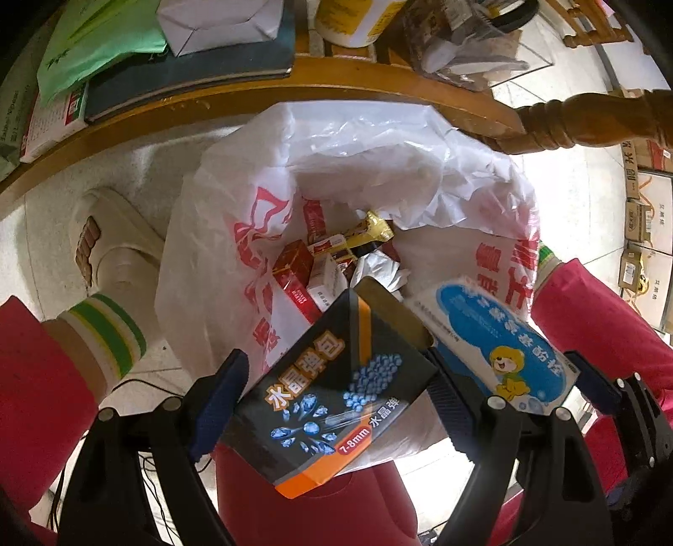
Input: Along the viewing direction, how far away is the white bin bag at x=236, y=269?
[A] 0.340 m
[B] 0.127 m
[C] 0.208 m
[D] 0.555 m
Output: B
Input: Report the depth value at point x=152, y=145.
[A] 0.701 m
[B] 1.203 m
[C] 0.408 m
[D] 0.238 m
Output: D
Input: How much more depth does the gold wrapper at x=370, y=231 have than the black box at x=336, y=386?
[A] 0.181 m
[B] 0.360 m
Output: A
Input: In this picture, how far from the camera is point x=419, y=77?
[A] 0.084 m
[B] 0.028 m
[C] 0.146 m
[D] 0.048 m
Output: C
Input: Are the camera and point x=340, y=276 separated by more than 0.5 m?
[A] No
[B] Yes
Output: A
